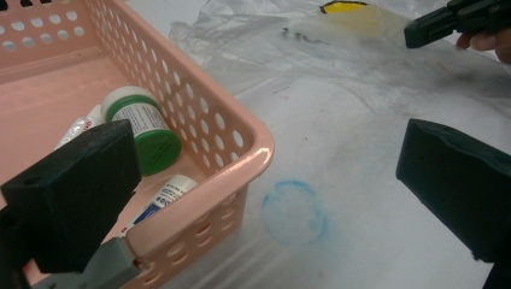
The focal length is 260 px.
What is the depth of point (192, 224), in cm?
8.4
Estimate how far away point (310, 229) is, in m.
0.168
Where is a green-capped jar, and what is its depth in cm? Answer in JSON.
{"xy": [145, 129], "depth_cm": 16.5}
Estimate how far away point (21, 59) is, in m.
0.251
